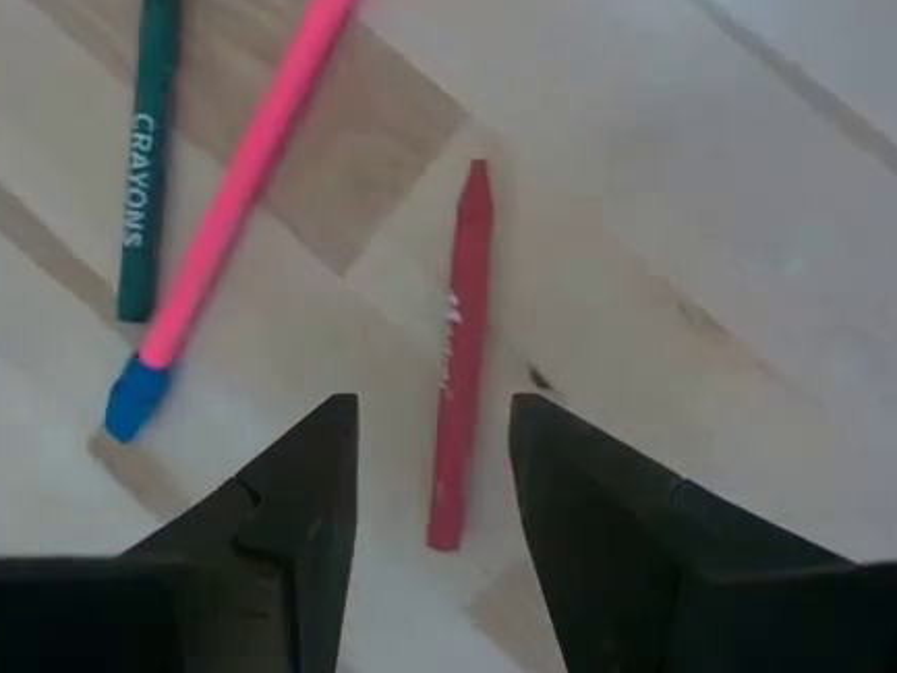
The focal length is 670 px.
If my eyes are on the red wax crayon @ (456, 350) and I'm where the camera is, should I glance left or right to spot the dark green crayon @ (141, 135)?
=> Left
When packing items in order from the camera's right side to its left side, would the gripper be packed before the dark green crayon @ (141, 135)?
=> Yes
Is 'go left' good advice for getting the gripper to the blue cap @ (135, 400), judging by the camera view?
=> Yes
If the blue cap @ (135, 400) is dragged toward the red wax crayon @ (456, 350), which side of the blue cap @ (135, 400) leads, left or right?
=> Right
